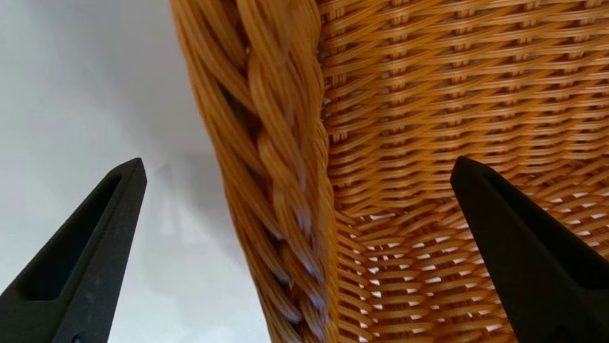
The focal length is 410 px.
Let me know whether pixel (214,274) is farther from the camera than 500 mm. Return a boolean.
False
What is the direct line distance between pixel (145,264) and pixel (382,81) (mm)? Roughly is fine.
134
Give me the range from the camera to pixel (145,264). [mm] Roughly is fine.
187
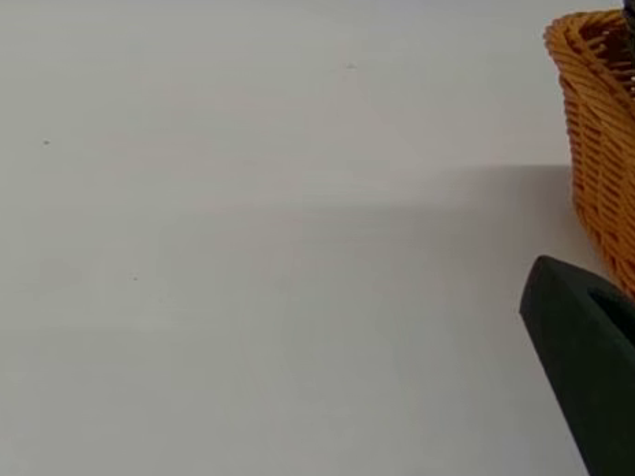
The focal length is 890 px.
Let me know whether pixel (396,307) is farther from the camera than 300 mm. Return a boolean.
True
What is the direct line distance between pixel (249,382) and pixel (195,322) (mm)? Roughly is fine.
43
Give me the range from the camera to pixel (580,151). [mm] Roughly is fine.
468
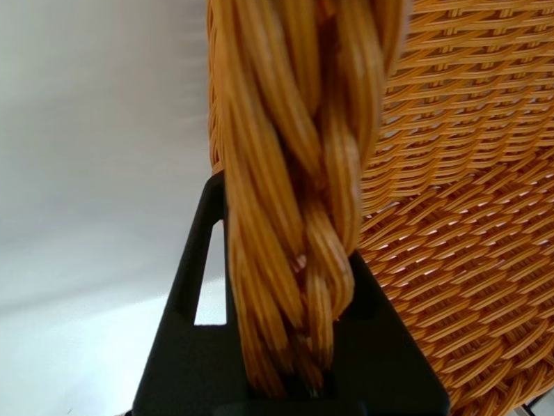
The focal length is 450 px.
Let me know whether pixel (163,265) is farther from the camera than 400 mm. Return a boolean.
False
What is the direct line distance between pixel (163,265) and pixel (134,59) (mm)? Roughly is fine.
99
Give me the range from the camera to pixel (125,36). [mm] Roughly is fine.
130
